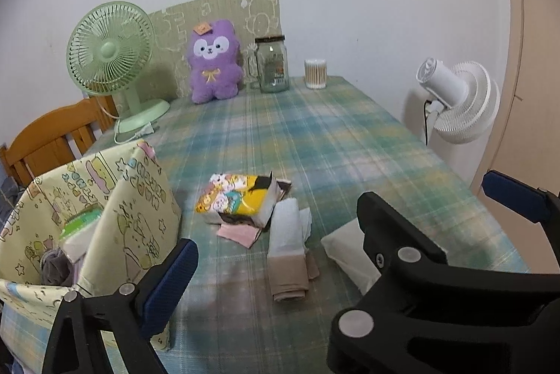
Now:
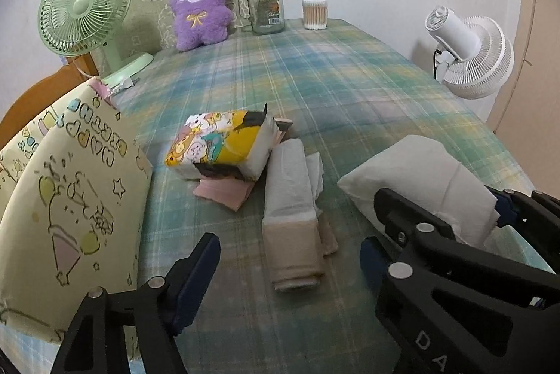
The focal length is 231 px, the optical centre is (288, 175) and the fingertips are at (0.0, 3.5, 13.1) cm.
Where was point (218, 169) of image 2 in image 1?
[237, 218]
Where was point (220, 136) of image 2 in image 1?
[238, 194]
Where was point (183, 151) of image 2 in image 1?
[210, 203]
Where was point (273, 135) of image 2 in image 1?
[276, 194]
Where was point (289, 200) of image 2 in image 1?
[286, 240]
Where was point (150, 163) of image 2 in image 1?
[179, 208]
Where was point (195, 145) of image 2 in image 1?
[219, 199]
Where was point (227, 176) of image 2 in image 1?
[242, 223]
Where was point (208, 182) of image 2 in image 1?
[227, 226]
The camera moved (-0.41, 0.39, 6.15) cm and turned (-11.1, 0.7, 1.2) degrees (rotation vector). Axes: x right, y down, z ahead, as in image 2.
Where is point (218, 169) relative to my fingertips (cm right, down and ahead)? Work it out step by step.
Same point in image 1: (237, 218)
Lens distortion: small
With the camera's turn undone = (237, 218) rotated by (11.1, -0.7, -1.2) degrees = (235, 174)
Parallax in x = 235 - 218 = 17 px
Pixels from centre = 235 - 288 = -53 px
Depth = (focal length * move right - pixels from centre * move ahead) / parallax = (231 * (-0.41) - (-53) * 6.15) / 17 = (-94.71 - (-325.95)) / 17 = 231.24 / 17 = 13.6 cm
Right of the camera ≈ -4.3 cm
Down from the camera ≈ -0.4 cm
Offset = (right, down, depth) - fingertips = (-4.3, -0.4, 13.6) - (0.0, 3.5, 13.1) = (-4.3, -3.9, 0.5) cm
Between the fingers? no
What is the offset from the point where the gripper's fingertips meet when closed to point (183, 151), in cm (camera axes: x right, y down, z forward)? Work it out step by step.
Same point in image 1: (210, 203)
Lens distortion: too large to triangulate
Depth ≈ 14.5 cm
Right of the camera ≈ -7.2 cm
Down from the camera ≈ -1.6 cm
Offset = (right, down, depth) - fingertips = (-7.2, -1.6, 14.5) - (0.0, 3.5, 13.1) = (-7.2, -5.1, 1.4) cm
Between the fingers? no
